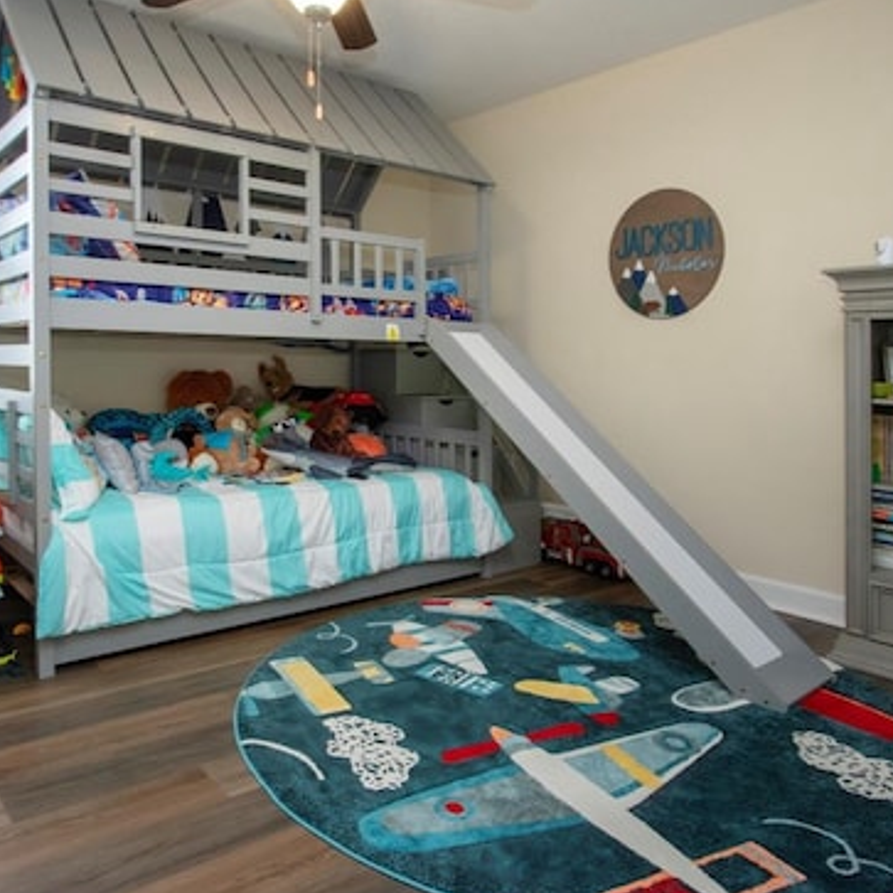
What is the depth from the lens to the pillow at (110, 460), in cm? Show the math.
Edge pixels: (102, 433), (131, 493)
Physical span across the view ~ 28.1 cm
Apparent span = sqrt((131 - 102)**2 + (493 - 433)**2) = 67 px
Focal length ~ 790 px
Depth = focal length * physical span / apparent span = 790 * 28.1 / 67 = 331.3 cm
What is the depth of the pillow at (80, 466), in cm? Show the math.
Edge pixels: (61, 413), (75, 521)
Physical span across the view ~ 39.2 cm
Apparent span = sqrt((75 - 61)**2 + (521 - 413)**2) = 109 px
Depth = focal length * physical span / apparent span = 790 * 39.2 / 109 = 284.1 cm
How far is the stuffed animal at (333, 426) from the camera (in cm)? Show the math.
Edge pixels: (333, 397), (333, 454)
Physical span across the view ~ 31.0 cm
Apparent span = 454 - 397 = 57 px
Depth = focal length * physical span / apparent span = 790 * 31.0 / 57 = 429.6 cm
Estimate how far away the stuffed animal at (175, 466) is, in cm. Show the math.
Edge pixels: (135, 467), (214, 467)
Physical span across the view ~ 34.8 cm
Apparent span = 214 - 135 = 79 px
Depth = focal length * physical span / apparent span = 790 * 34.8 / 79 = 348.0 cm
